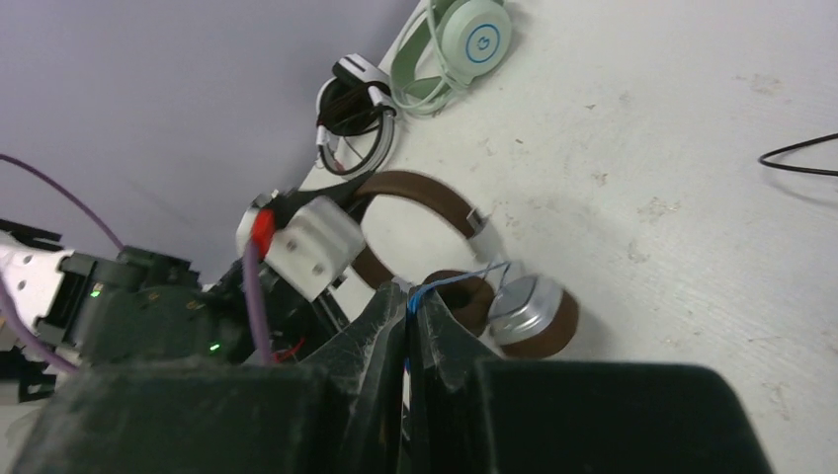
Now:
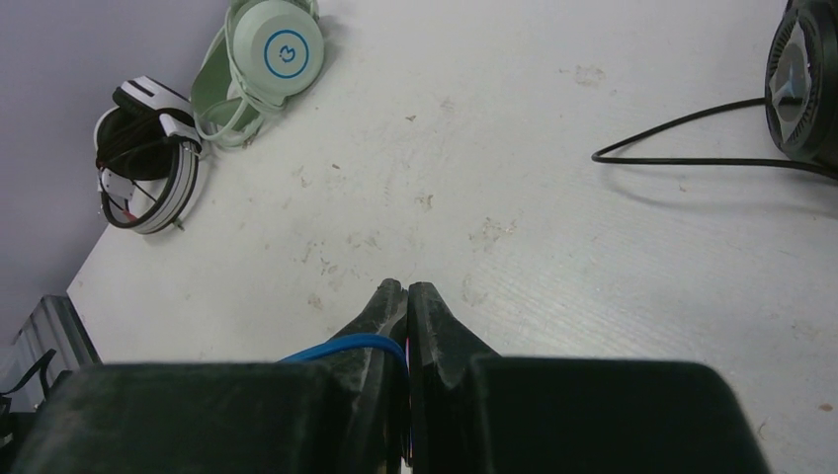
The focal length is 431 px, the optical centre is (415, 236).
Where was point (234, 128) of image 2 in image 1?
[429, 101]
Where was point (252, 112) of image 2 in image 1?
[446, 88]
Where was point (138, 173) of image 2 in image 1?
[344, 131]
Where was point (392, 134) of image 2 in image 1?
[572, 119]
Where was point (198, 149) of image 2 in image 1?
[394, 115]
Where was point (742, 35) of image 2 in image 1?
out of view
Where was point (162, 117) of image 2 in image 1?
[370, 88]
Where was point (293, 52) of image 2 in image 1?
[487, 42]
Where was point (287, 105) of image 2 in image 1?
[473, 83]
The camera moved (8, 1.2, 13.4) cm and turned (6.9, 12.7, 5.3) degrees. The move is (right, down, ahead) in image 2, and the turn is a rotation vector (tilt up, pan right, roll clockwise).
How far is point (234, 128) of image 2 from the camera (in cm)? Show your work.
Match in image 1: (429, 101)
Lens distortion: small
With the camera's turn undone = (429, 101) rotated by (-6.9, -12.7, -5.3) degrees = (323, 158)
Shift in x = 323 - 234 = 89 px
Pixels from centre = 323 - 415 = -92 px
Depth = (focal length * move right - pixels from centre * move ahead) / shift = (431 * 8 - (-92) * 13.4) / 89 = (3448 - (-1232.8)) / 89 = 4680.8 / 89 = 52.6 cm
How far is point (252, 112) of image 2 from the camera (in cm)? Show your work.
Match in image 1: (446, 88)
Lens distortion: small
With the camera's turn undone = (446, 88) rotated by (-6.9, -12.7, -5.3) degrees = (339, 145)
Shift in x = 339 - 252 = 87 px
Pixels from centre = 339 - 415 = -76 px
Depth = (focal length * move right - pixels from centre * move ahead) / shift = (431 * 8 - (-76) * 13.4) / 87 = (3448 - (-1018.4)) / 87 = 4466.4 / 87 = 51.3 cm
